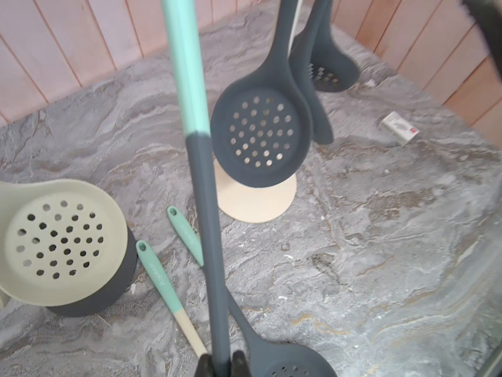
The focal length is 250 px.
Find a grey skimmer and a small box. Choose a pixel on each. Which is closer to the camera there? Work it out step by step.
Grey skimmer: pixel (203, 197), depth: about 6.6 cm
Small box: pixel (399, 128), depth: about 42.5 cm
Compare the depths: 6.6 < 42.5
Closer to the camera: grey skimmer
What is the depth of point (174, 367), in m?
0.30
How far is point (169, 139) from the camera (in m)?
0.43
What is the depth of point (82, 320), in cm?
31.6
